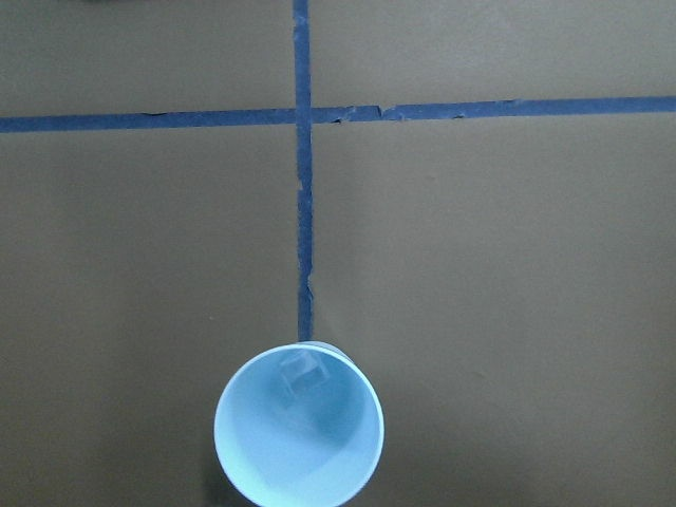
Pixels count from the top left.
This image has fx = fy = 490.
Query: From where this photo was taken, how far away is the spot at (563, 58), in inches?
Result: It's 12.0 in away.
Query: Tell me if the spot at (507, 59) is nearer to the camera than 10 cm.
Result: no
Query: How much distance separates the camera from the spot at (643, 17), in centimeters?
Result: Roughly 30.3 cm from the viewpoint.
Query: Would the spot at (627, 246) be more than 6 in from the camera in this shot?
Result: yes
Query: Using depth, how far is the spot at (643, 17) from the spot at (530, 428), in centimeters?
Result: ~26.5 cm
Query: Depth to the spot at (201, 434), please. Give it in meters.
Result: I'd estimate 0.305 m.
